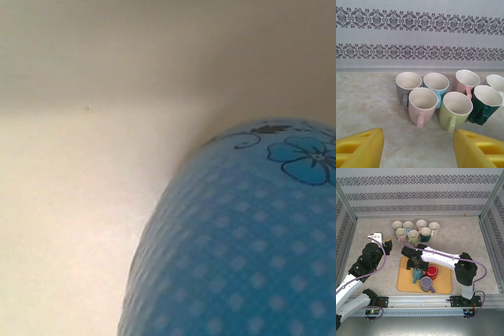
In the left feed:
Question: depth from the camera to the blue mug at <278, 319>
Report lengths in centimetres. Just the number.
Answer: 7

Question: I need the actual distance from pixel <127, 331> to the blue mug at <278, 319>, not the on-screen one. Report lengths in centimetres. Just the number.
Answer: 3

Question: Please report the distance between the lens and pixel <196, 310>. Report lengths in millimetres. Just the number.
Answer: 80

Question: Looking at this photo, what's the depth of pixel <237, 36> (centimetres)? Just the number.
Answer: 14

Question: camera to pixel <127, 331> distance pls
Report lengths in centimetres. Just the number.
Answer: 9

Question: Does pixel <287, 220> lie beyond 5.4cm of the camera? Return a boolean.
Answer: true

